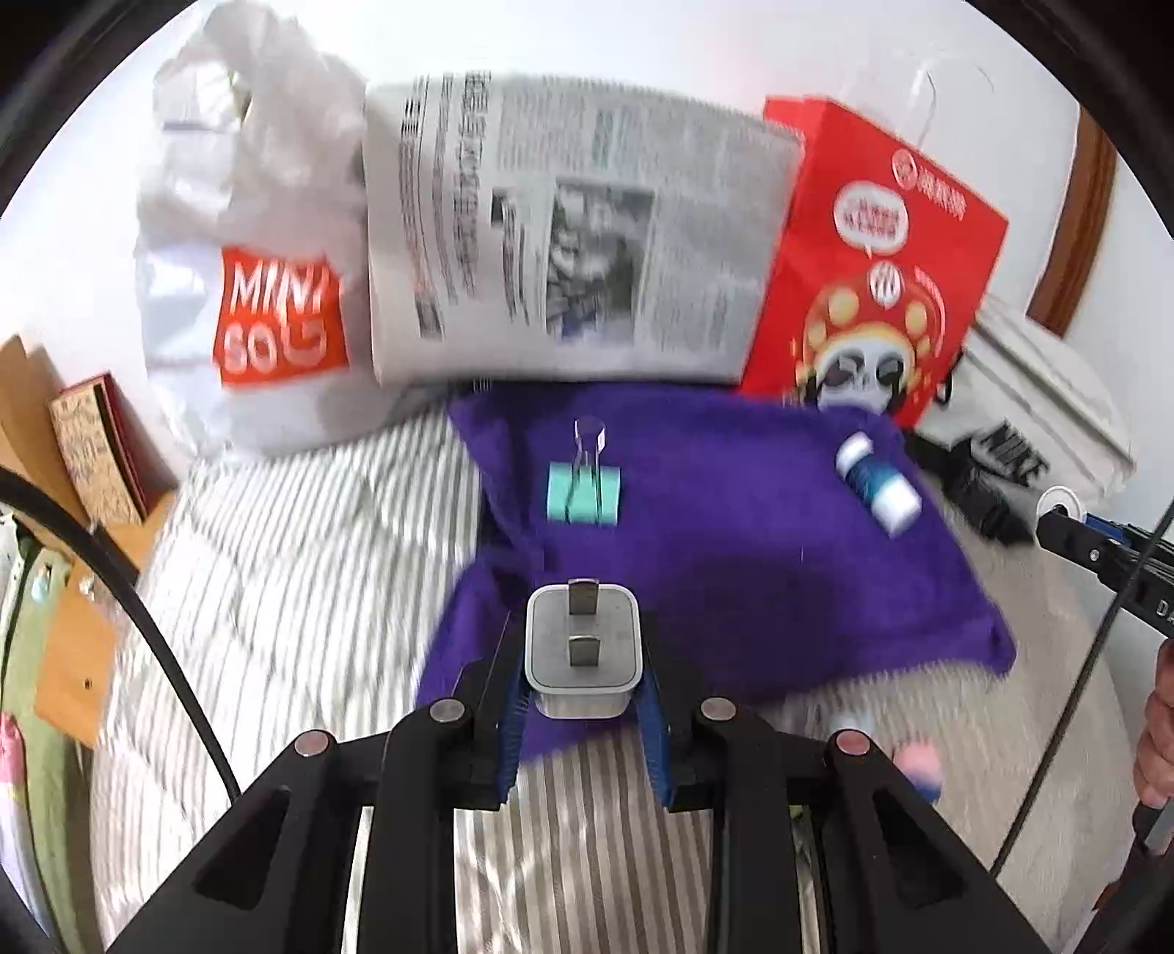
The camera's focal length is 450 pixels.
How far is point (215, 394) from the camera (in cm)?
20.5
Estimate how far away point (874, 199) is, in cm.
20.8
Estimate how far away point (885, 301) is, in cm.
26.6
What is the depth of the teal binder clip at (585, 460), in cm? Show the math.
Physical span ≈ 6.2 cm
Edge pixels: (581, 523), (589, 417)
Span in the image = √((589 - 581)² + (523 - 417)²) = 106 px
Depth = focal length · physical span / span in the image = 450 · 6.2 / 106 = 26.3 cm
